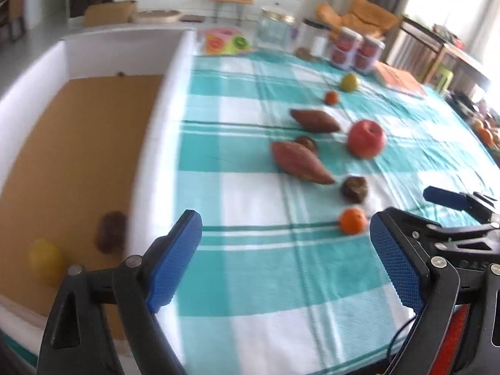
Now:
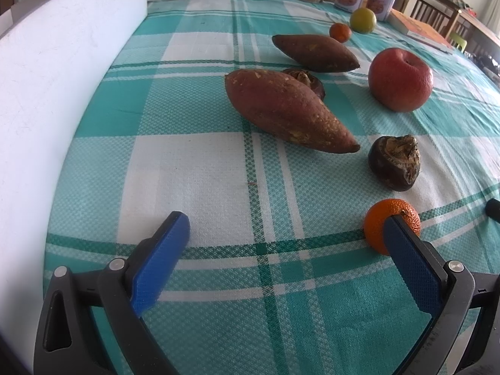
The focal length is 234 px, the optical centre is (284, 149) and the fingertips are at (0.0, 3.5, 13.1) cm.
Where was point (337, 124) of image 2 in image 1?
[326, 171]
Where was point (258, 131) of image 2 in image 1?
[285, 173]
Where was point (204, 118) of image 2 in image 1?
[257, 164]
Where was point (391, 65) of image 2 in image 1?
[359, 133]
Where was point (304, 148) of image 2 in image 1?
[309, 182]
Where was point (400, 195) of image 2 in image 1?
[357, 206]
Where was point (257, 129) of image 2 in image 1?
[284, 171]
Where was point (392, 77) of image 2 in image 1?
[359, 141]
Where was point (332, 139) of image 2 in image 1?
[322, 178]
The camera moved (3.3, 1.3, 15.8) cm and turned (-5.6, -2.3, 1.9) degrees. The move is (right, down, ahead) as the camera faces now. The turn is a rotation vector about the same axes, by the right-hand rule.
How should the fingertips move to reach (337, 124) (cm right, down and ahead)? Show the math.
Same point in image 1: (326, 171)
Lens distortion: small
Corrected for the turn = (326, 171) rotated by (5.6, 2.3, -1.9) degrees = (336, 147)
Parallax in y = 147 - 124 = 23 px
Pixels from centre = 147 - 149 = -2 px
Depth = (focal length · move down - pixels from centre · move ahead) / parallax = (234 · 1.3 - (-2) · 15.8) / 23 = (304.2 - (-31.6)) / 23 = 335.8 / 23 = 14.6 cm
Right of the camera = (x - centre x) · depth / focal length = (337 - 284) · 14.6 / 234 = 3.3 cm
Down from the camera = (y - centre y) · depth / focal length = (124 - 149) · 14.6 / 234 = -1.6 cm
From the fingertips = (right, down, depth) - fingertips = (3.3, -1.6, 14.6) - (0.0, 3.5, 13.1) = (3.3, -5.1, 1.5) cm
Between the fingers? no
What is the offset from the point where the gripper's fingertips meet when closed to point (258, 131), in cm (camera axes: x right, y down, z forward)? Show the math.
Same point in image 1: (285, 173)
Lens distortion: small
Corrected for the turn = (285, 173) rotated by (5.6, 2.3, -1.9) degrees = (295, 150)
Parallax in x = 295 - 258 = 37 px
Pixels from centre = 295 - 284 = 11 px
Depth = (focal length · move right - pixels from centre · move ahead) / parallax = (234 · 3.3 - 11 · 15.8) / 37 = (772.2 - 173.8) / 37 = 598.4 / 37 = 16.2 cm
Right of the camera = (x - centre x) · depth / focal length = (258 - 284) · 16.2 / 234 = -1.8 cm
Down from the camera = (y - centre y) · depth / focal length = (131 - 149) · 16.2 / 234 = -1.2 cm
From the fingertips = (right, down, depth) - fingertips = (-1.8, -1.2, 16.2) - (0.0, 3.5, 13.1) = (-1.8, -4.7, 3.1) cm
Between the fingers? no
